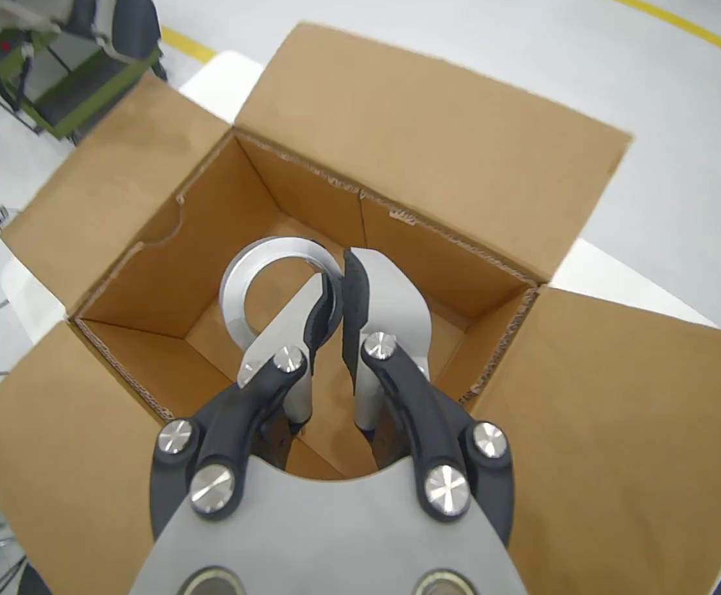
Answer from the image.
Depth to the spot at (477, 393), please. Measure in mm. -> 208 mm
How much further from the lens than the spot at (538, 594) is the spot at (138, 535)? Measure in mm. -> 59 mm
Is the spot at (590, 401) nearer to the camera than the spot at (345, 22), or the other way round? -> The spot at (590, 401)
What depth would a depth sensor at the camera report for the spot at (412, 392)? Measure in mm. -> 79 mm
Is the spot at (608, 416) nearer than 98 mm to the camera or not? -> Nope
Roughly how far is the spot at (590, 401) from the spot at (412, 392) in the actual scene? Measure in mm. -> 132 mm
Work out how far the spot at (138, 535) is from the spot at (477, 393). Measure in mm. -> 240 mm
